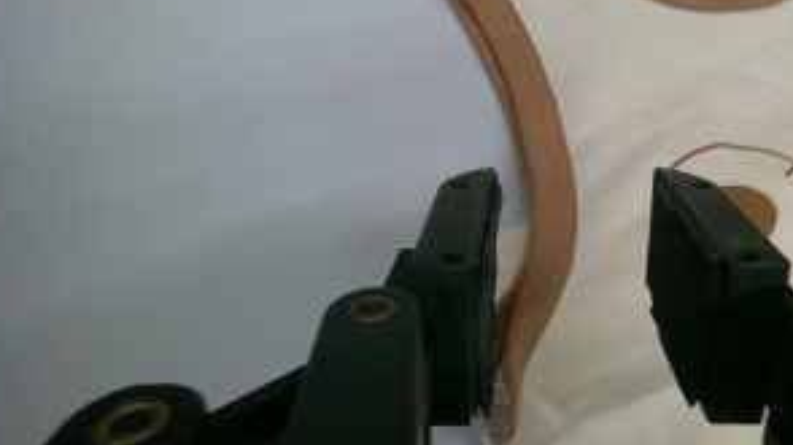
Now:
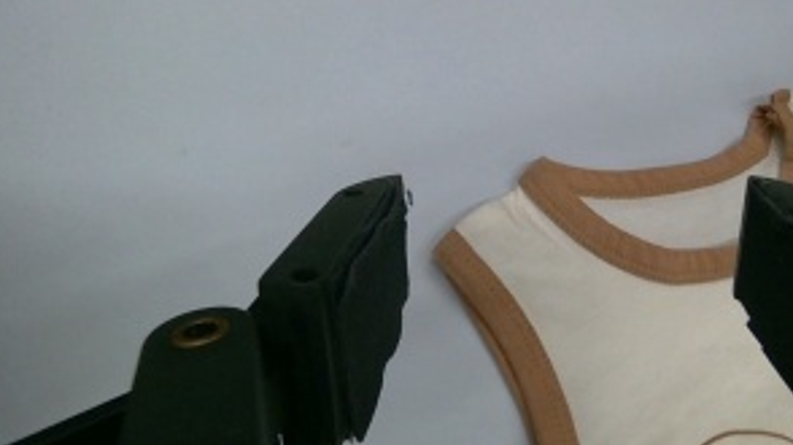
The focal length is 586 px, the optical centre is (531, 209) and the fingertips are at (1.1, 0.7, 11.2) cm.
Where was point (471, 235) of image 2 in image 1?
out of view
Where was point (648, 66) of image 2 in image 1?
out of view
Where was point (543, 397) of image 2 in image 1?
[528, 88]
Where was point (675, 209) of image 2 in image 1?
out of view
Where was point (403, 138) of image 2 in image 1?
out of view
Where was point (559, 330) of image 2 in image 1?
[550, 28]
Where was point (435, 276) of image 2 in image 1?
out of view
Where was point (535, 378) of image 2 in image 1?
[520, 71]
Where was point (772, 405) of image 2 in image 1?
[771, 129]
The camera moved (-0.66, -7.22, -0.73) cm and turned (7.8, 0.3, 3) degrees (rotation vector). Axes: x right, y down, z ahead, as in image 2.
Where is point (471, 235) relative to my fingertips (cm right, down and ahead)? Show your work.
Same point in image 1: out of view, so can't triangulate
Estimated depth ≈ 20.4 cm
Right of the camera = (x - centre x) × depth / focal length = (471 - 531) × 20.4 / 586 = -2.1 cm
Down from the camera = (y - centre y) × depth / focal length = (235 - 209) × 20.4 / 586 = 0.9 cm
From the fingertips = (right, down, depth) - fingertips = (-2.1, 0.9, 20.4) - (1.1, 0.7, 11.2) = (-3.2, 0.2, 9.2) cm
If I closed now, would that point be between the fingertips? no
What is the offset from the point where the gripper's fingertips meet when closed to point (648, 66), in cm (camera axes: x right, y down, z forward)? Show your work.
Same point in image 1: out of view, so can't triangulate
Estimated depth ≈ 25.7 cm
Right of the camera = (x - centre x) × depth / focal length = (648 - 531) × 25.7 / 586 = 5.1 cm
Down from the camera = (y - centre y) × depth / focal length = (66 - 209) × 25.7 / 586 = -6.3 cm
From the fingertips = (right, down, depth) - fingertips = (5.1, -6.3, 25.7) - (1.1, 0.7, 11.2) = (4.0, -7.0, 14.5) cm
If I closed now, would that point be between the fingertips? no
